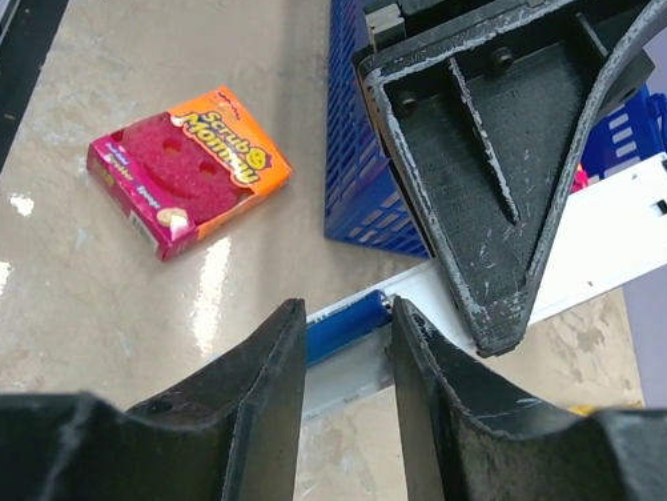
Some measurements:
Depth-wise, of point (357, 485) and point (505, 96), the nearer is point (505, 96).
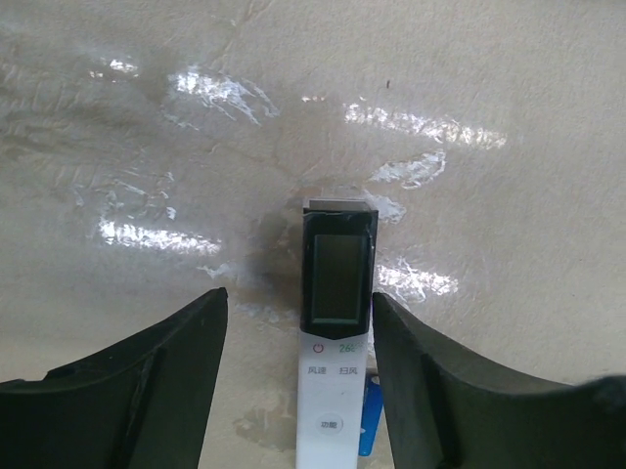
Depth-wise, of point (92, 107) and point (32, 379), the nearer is point (92, 107).
